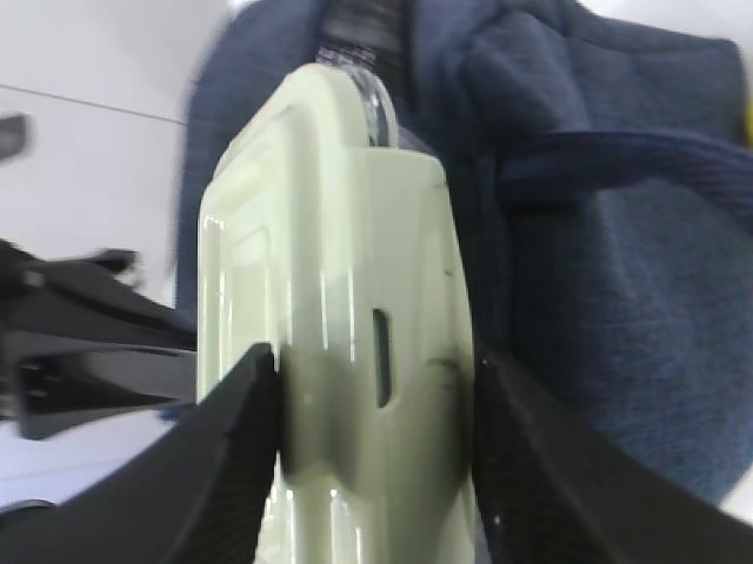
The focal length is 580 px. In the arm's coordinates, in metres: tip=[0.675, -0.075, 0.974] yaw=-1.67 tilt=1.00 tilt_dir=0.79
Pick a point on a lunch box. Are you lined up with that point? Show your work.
Lunch box: pixel (341, 235)
Where the gripper would land, going straight down: (373, 381)
Error right in the picture: about 0.014 m, ignoring height (the point only appears left of the landing spot because of the viewpoint)
Error up in the picture: about 0.027 m
Picture right, in the arm's axes = (cos(yaw), sin(yaw)) = (cos(-1.67), sin(-1.67)) = (-0.099, -0.995)
Picture up, in the arm's axes = (-sin(yaw), cos(yaw)) = (0.995, -0.099)
Move = error right * picture right + error up * picture up = 0.014 * (-0.099, -0.995) + 0.027 * (0.995, -0.099) = (0.025, -0.017) m
Goal = tip + move = (0.675, -0.075) + (0.025, -0.017) = (0.700, -0.092) m
Length of the move = sqrt(0.025^2 + (-0.017)^2) = 0.030 m
Lined up (within 0.02 m)? 0.030 >= 0.02, so no
